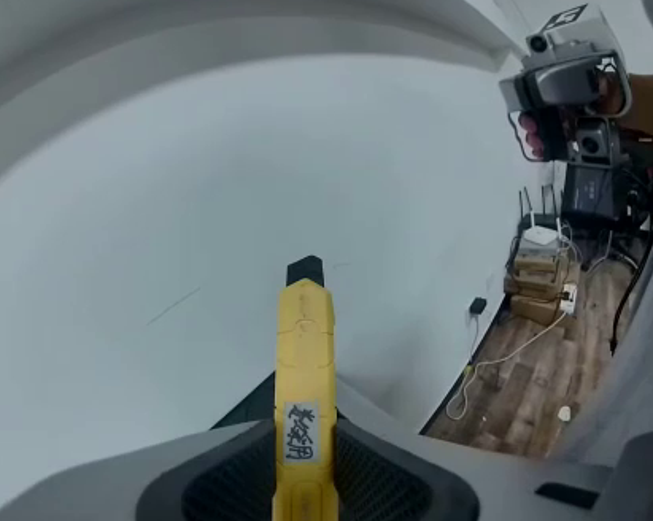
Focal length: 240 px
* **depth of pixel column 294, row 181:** 14.8 in
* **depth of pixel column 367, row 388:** 21.0 in
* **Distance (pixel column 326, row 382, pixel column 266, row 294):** 10.8 in
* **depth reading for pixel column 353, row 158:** 17.7 in
